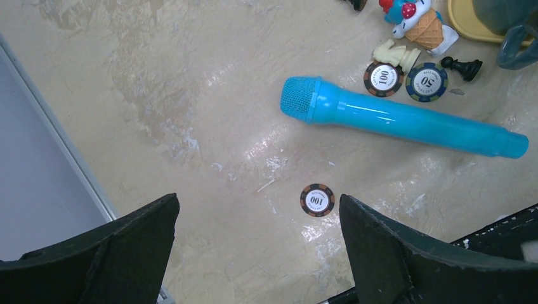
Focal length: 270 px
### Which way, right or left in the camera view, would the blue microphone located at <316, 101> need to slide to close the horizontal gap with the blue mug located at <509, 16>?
Right.

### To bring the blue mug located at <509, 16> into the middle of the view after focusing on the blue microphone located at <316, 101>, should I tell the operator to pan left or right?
Right.

